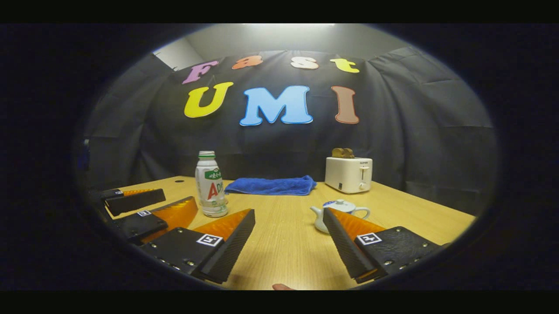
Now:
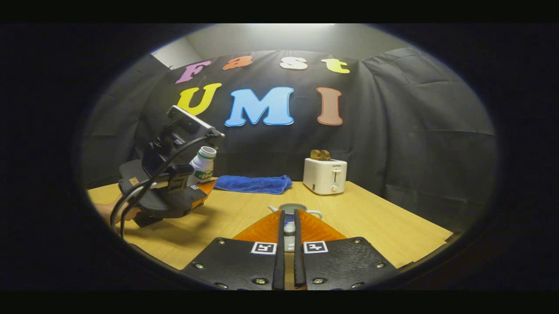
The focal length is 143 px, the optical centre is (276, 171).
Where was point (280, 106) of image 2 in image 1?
[297, 104]
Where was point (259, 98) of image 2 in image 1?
[275, 97]
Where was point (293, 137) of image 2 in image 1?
[312, 136]
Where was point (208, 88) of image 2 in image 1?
[218, 87]
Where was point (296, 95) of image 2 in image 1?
[312, 93]
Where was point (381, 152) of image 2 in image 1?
[397, 149]
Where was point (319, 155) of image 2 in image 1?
[343, 153]
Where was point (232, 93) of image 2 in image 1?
[245, 92]
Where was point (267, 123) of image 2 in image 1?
[285, 122]
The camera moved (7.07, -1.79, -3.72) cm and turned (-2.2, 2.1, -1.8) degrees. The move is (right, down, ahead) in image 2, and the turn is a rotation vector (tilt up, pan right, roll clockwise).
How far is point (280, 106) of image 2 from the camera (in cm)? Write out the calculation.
Match in image 1: (297, 104)
Lens distortion: too large to triangulate
Depth ≈ 64.8 cm
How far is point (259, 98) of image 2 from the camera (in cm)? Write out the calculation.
Match in image 1: (275, 97)
Lens distortion: too large to triangulate
Depth ≈ 64.8 cm
